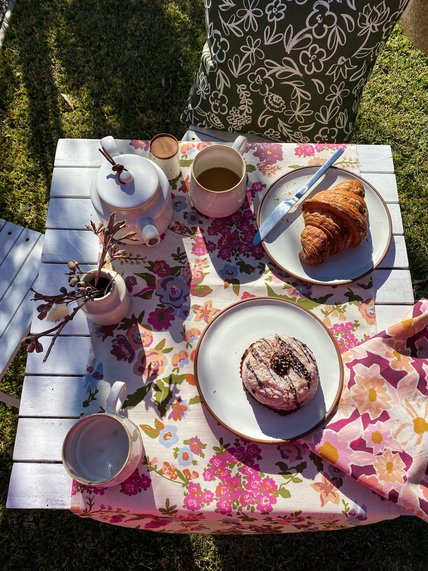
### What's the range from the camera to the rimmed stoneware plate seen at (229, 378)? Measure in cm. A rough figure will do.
Roughly 70 cm.

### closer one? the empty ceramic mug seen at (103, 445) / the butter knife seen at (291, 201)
The empty ceramic mug.

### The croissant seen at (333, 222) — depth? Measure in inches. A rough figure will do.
Roughly 29 in.

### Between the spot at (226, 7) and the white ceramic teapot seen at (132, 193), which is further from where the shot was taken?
The spot at (226, 7).

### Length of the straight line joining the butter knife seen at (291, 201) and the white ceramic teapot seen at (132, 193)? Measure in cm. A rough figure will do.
Roughly 26 cm.

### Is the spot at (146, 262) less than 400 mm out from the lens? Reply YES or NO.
NO.

